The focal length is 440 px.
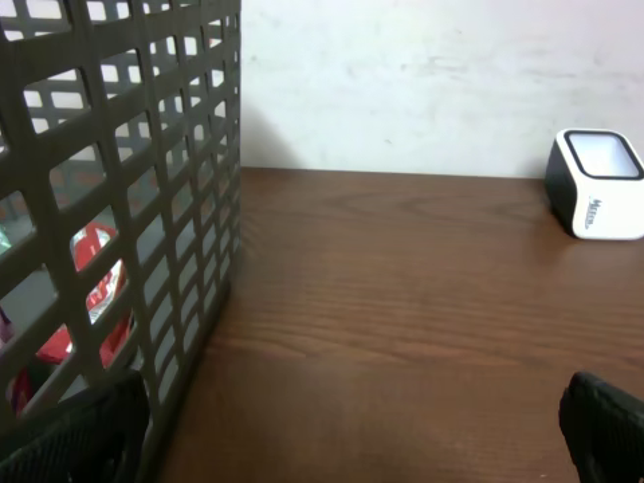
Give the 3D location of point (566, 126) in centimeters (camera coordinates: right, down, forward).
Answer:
(32.5, -15.2, 55.4)

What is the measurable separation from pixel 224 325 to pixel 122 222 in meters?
0.193

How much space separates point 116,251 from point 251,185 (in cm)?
41.0

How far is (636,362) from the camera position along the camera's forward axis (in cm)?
30.9

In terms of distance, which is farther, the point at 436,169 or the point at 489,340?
the point at 436,169

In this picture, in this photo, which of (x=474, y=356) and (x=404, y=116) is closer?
(x=474, y=356)

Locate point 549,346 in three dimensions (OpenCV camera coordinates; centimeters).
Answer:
(17.8, 8.2, 32.7)

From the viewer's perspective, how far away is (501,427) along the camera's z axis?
0.271 metres

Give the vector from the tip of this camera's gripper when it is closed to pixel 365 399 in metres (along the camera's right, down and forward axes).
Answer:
(0.024, 0.073, 0.197)

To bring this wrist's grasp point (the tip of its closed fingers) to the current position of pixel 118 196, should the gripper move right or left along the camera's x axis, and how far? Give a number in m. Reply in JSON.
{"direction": "left", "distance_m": 0.084}

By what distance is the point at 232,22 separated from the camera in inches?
11.30

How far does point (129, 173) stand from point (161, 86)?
0.046 metres

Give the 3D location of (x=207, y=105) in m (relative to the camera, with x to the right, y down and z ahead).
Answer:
(-0.067, -0.080, 0.261)

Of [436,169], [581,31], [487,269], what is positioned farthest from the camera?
[436,169]

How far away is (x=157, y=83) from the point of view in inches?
7.56

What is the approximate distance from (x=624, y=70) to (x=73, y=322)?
2.064 ft

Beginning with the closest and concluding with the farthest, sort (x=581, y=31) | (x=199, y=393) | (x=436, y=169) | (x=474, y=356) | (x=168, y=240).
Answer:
1. (x=168, y=240)
2. (x=199, y=393)
3. (x=474, y=356)
4. (x=581, y=31)
5. (x=436, y=169)

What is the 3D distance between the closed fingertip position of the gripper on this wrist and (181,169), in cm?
17.5

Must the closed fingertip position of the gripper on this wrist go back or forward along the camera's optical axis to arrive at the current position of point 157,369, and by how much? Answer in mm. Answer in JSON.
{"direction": "forward", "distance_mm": 151}

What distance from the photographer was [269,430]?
27.6 cm

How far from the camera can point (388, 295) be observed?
0.384m

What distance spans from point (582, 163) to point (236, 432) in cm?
43.9

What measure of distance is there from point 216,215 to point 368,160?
34.2cm

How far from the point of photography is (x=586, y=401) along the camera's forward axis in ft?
0.269

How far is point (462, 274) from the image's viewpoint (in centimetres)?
40.9

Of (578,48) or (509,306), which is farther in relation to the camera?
(578,48)

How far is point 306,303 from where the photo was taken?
1.238ft
